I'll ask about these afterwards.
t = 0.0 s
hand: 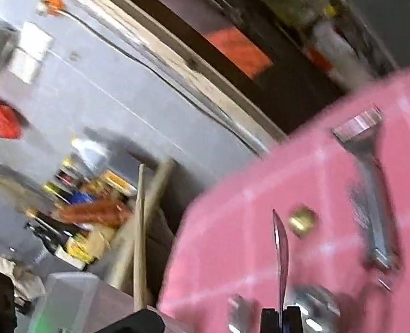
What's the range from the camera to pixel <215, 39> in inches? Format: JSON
{"result_in": 58.4}
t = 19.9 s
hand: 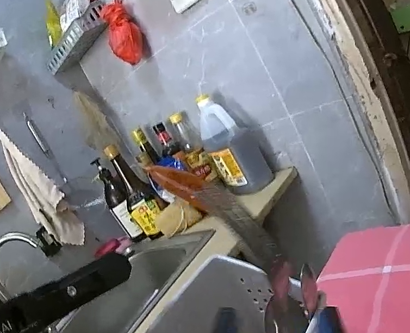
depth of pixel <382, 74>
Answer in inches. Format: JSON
{"result_in": 25.4}
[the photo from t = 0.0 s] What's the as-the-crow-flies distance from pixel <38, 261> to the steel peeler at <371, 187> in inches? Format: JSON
{"result_in": 43.6}
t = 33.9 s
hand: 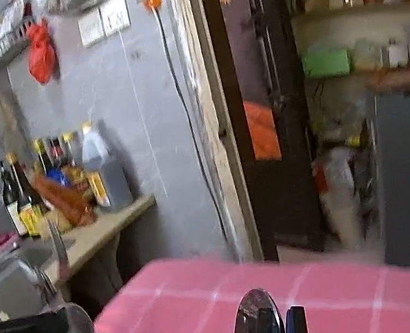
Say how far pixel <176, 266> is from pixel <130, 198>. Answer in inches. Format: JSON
{"result_in": 16.2}
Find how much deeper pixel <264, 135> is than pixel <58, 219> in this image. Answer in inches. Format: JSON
{"result_in": 28.1}
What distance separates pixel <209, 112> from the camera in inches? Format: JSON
{"result_in": 30.8}
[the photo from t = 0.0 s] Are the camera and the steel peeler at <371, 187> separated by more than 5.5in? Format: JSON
{"result": true}
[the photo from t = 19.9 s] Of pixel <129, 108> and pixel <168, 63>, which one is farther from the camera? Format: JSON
{"result": "pixel <129, 108>"}
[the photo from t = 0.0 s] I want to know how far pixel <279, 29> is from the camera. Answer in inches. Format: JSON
{"result_in": 54.9}
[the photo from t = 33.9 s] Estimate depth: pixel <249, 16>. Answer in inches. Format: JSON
{"result_in": 56.2}
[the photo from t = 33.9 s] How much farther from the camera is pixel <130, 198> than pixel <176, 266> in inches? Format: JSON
{"result_in": 14.7}
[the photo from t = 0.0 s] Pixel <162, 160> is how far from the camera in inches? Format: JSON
{"result_in": 36.4}
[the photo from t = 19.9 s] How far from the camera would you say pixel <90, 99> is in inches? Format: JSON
{"result_in": 41.1}
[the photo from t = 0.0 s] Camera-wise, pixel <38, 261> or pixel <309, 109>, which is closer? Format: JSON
{"result": "pixel <38, 261>"}
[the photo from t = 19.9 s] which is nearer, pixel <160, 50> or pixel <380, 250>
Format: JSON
{"result": "pixel <380, 250>"}
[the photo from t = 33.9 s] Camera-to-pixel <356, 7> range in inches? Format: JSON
{"result_in": 62.5}
